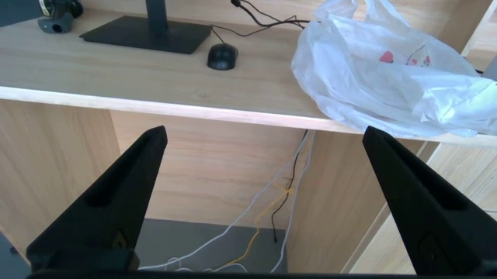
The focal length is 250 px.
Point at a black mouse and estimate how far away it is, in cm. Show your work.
Position in the image: (223, 53)
Edge pixels: (208, 54), (236, 59)
Apparent size = √((236 - 208)² + (59 - 54)²) = 28 px
Actual size ≈ 4.8 cm
Depth = focal length × actual size / apparent size = 250 × 4.8 / 28 = 42.9 cm
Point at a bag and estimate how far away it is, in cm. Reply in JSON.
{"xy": [387, 80], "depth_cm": 24.7}
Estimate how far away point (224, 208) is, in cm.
113.9
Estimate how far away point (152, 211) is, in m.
1.192
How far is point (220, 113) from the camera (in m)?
0.321
